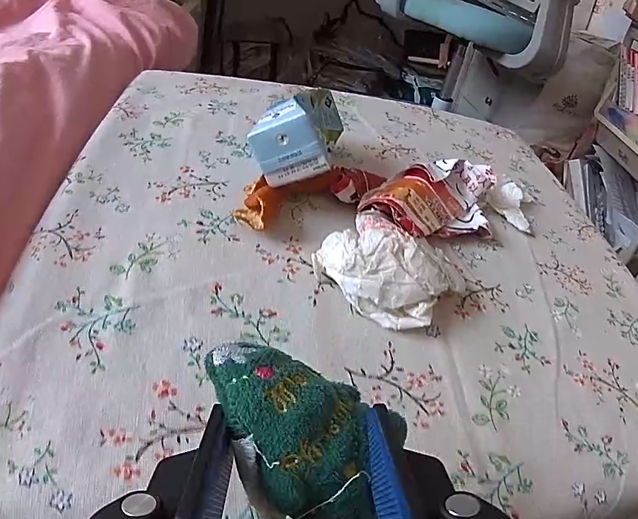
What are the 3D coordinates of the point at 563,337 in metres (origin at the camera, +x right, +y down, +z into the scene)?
(0.170, 0.050, 0.283)

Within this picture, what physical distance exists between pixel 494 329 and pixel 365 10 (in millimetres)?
1702

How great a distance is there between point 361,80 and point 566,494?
5.229 ft

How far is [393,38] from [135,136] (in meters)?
1.64

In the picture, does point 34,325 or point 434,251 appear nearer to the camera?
point 34,325

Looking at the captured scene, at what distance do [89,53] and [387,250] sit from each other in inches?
15.99

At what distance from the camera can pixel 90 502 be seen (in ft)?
0.47

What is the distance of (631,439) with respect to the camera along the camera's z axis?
0.726ft

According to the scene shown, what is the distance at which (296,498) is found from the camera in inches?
3.73

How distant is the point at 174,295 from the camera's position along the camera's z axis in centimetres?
24.0

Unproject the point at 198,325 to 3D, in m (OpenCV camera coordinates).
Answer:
(-0.062, 0.033, 0.227)

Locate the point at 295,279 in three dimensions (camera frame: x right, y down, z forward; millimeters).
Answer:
(-14, 12, 272)

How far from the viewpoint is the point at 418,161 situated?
1.449 ft

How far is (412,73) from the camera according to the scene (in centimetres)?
161.9

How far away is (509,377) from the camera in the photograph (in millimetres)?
246

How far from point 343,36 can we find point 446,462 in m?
1.69

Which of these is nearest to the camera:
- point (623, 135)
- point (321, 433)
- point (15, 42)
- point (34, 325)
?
point (321, 433)

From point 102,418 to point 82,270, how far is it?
0.325 feet

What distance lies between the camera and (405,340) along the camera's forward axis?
25.3 cm

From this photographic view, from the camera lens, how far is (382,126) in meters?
0.49

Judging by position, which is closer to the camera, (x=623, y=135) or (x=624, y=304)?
(x=624, y=304)

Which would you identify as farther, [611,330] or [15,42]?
[15,42]

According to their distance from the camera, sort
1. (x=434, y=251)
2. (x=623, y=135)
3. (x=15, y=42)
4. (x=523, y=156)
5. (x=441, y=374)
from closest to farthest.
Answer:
(x=441, y=374)
(x=434, y=251)
(x=15, y=42)
(x=523, y=156)
(x=623, y=135)
